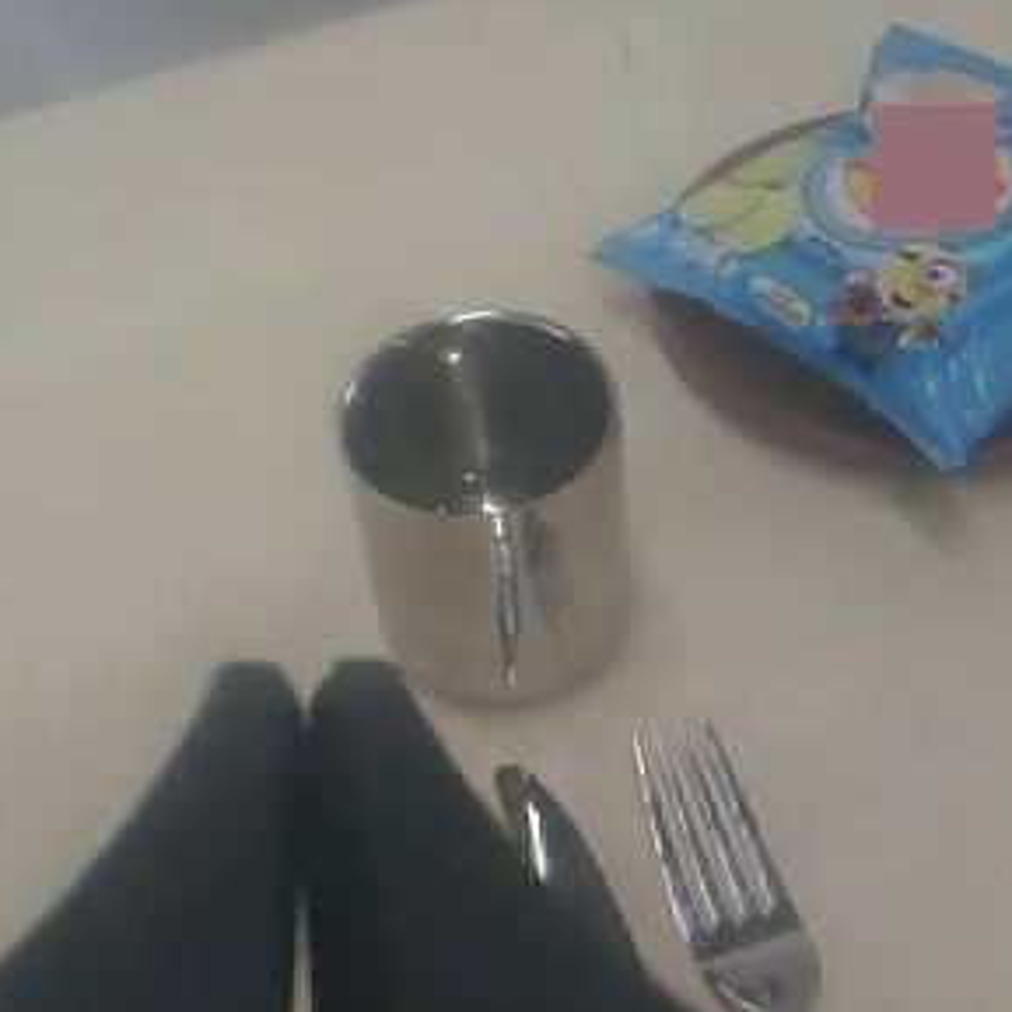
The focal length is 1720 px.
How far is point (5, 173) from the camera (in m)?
0.664
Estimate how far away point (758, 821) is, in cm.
41.0
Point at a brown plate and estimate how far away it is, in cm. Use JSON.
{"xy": [723, 358], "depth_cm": 49.7}
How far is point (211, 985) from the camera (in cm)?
7.3
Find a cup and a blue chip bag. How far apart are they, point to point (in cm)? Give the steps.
Cup: at (481, 446), depth ≈ 44.4 cm
Blue chip bag: at (940, 330), depth ≈ 44.4 cm
Offset across the image ≈ 12.1 cm
Depth offset = 44.4 - 44.4 = 0.0 cm
Distance = √(offset across the image² + depth offset²) = √(12.1² + 0.0²) = 12.1 cm
